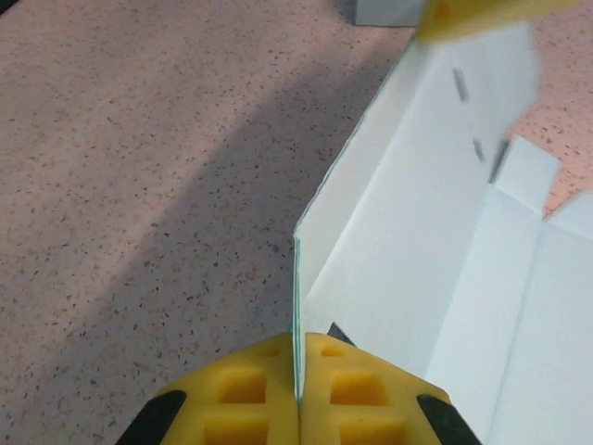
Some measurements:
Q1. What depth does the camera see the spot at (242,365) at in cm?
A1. 7.3

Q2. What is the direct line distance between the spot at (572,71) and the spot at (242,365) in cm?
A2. 32.7

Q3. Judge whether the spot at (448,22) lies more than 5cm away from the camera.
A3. Yep.

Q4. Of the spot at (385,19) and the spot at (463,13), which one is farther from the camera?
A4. spot at (385,19)

